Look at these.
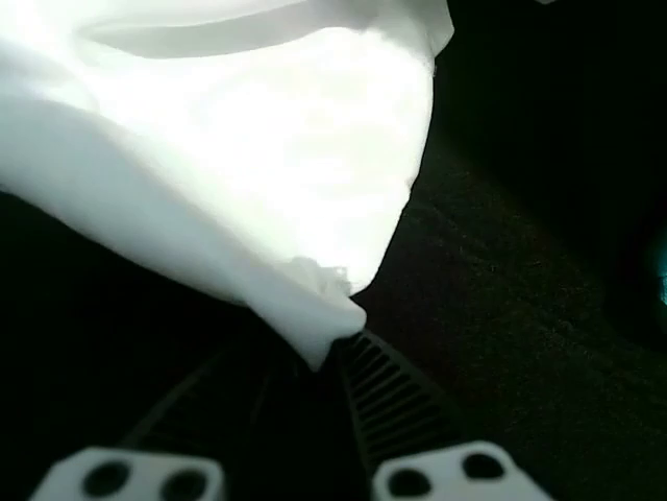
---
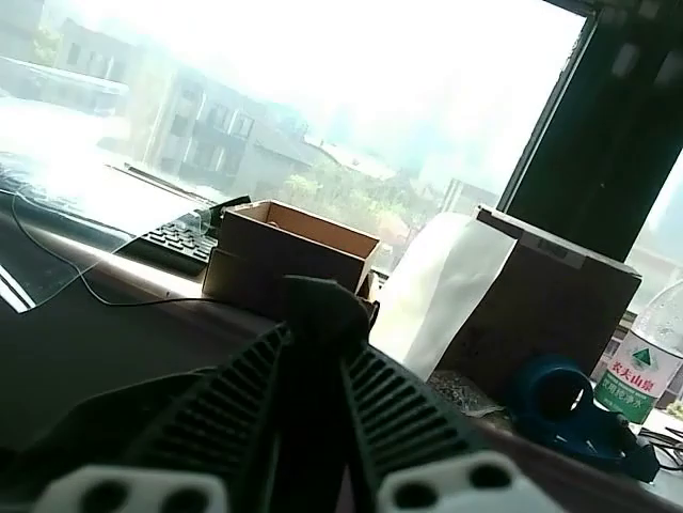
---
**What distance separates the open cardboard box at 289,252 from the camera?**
21.6 in

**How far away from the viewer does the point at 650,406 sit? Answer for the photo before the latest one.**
9.5 in

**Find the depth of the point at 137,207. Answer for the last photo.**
27.0 in

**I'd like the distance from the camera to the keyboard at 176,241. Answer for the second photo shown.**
24.9 in

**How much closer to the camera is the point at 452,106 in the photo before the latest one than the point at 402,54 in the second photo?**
25.9 in

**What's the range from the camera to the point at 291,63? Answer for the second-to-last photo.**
6.8 in

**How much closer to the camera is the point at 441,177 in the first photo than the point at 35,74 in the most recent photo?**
27.6 in

